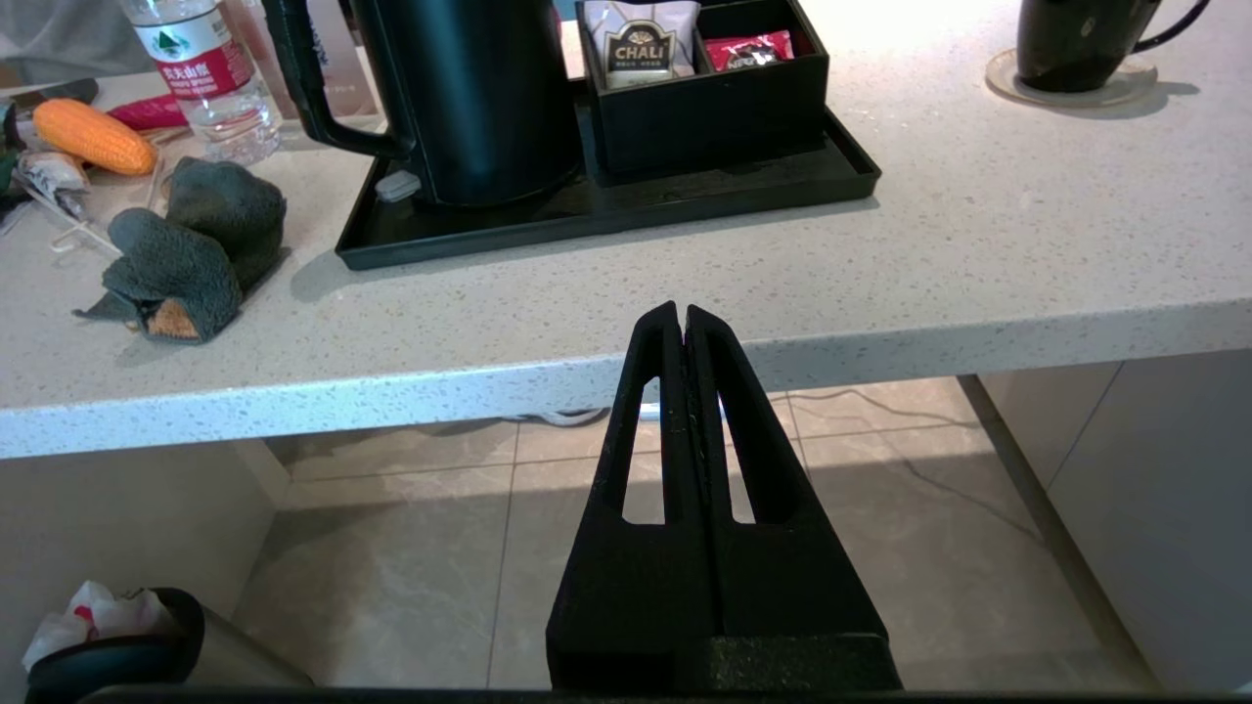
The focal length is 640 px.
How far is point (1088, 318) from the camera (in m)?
0.335
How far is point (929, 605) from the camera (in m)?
1.109
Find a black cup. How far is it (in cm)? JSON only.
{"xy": [1080, 35], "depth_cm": 47.5}
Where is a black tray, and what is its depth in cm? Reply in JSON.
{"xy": [819, 172], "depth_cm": 45.5}
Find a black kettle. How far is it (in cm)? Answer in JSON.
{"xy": [467, 62], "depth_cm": 40.4}
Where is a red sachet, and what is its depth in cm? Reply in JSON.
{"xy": [767, 47], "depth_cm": 49.8}
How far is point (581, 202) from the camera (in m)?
0.460
